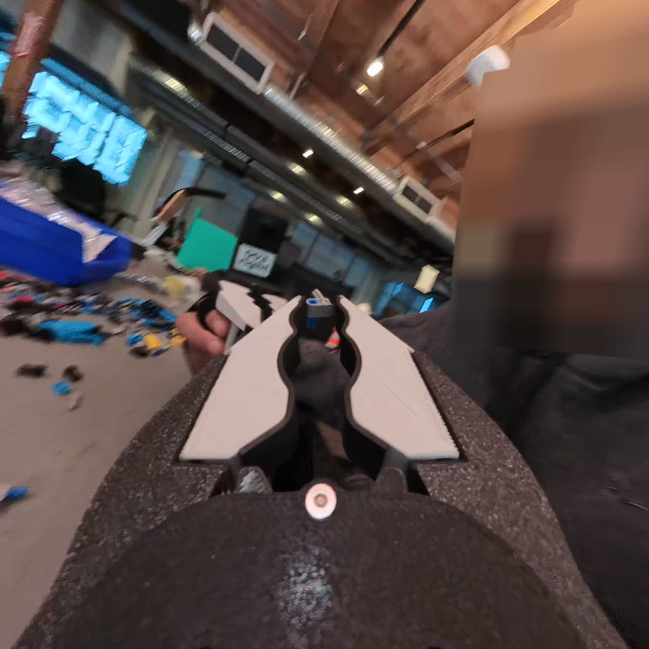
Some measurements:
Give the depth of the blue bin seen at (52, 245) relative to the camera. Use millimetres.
430 mm, roughly.
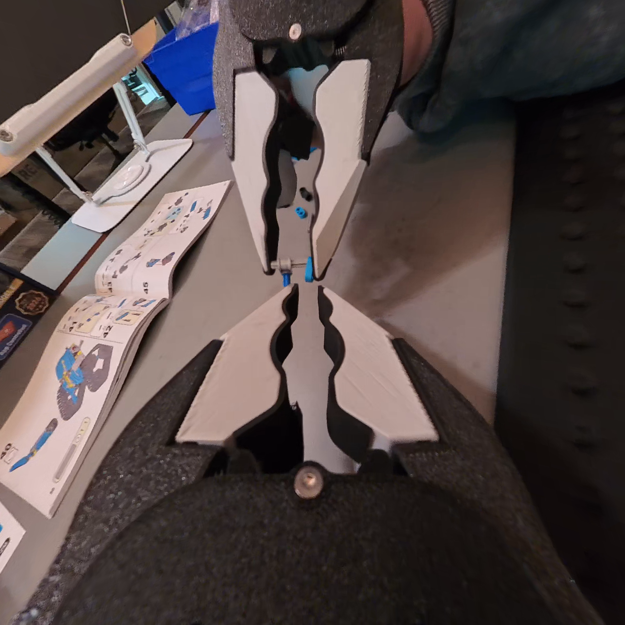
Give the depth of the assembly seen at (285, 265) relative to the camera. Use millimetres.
154 mm, roughly.
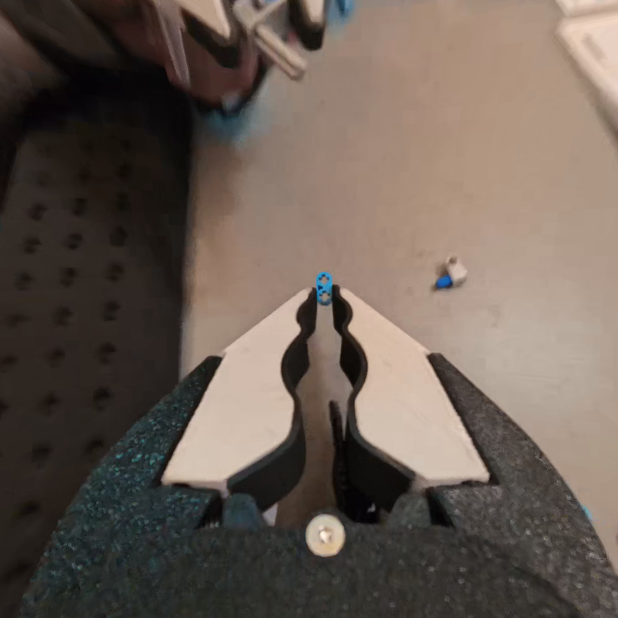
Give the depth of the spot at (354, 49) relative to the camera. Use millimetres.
252 mm, roughly.
